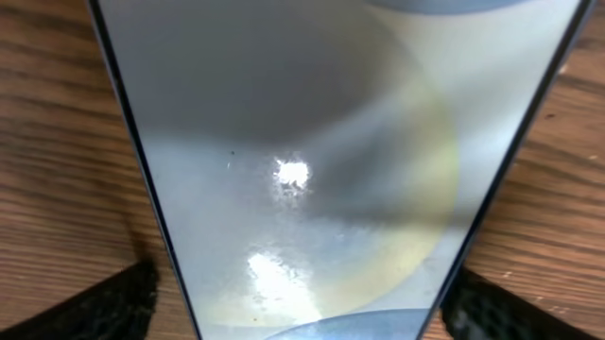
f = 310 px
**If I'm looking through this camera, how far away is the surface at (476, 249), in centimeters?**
About 8.8 cm.

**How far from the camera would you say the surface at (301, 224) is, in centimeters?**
Around 8.1 cm.

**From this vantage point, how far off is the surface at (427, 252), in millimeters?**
I'd say 87 mm.

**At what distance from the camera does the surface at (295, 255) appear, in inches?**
Roughly 3.5 in from the viewpoint.

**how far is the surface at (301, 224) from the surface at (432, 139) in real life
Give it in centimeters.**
About 3.9 cm, straight-line.

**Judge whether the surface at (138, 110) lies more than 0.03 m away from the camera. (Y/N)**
Y

